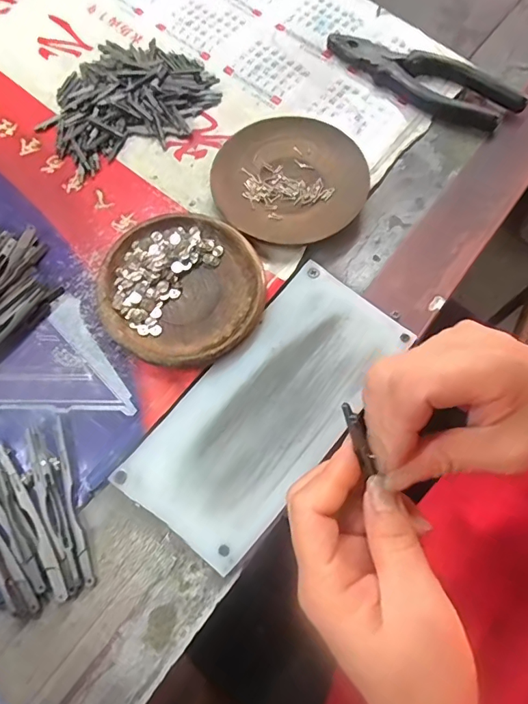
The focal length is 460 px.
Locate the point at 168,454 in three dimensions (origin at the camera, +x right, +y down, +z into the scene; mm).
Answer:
(-60, 64, 290)

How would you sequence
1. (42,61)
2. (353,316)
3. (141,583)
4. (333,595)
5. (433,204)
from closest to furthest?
(333,595), (141,583), (353,316), (433,204), (42,61)

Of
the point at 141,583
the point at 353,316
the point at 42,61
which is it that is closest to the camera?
the point at 141,583

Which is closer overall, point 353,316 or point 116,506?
point 116,506

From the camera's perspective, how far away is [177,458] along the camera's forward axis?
290mm

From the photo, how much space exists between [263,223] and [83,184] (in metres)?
0.147

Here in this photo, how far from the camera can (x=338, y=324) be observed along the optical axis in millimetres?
320

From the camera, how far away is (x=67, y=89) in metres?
0.393

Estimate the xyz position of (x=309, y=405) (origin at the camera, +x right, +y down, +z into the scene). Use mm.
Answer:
(29, 34, 296)

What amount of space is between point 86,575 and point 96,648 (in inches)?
1.55

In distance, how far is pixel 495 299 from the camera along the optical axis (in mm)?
1052

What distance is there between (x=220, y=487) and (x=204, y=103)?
31.2 cm

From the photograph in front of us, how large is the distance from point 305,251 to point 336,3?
0.267 m

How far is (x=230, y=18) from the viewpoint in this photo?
42.5 cm

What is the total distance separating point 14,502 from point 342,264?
0.269 m

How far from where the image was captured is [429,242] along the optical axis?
1.154 feet

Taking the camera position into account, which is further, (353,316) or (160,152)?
(160,152)

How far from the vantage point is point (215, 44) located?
41.6 cm

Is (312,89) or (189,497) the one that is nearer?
(189,497)

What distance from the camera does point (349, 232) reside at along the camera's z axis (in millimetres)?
352

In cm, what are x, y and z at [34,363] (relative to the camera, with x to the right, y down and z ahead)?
(-15.7, 0.8, 31.7)

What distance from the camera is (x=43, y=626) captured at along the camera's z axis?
267 millimetres
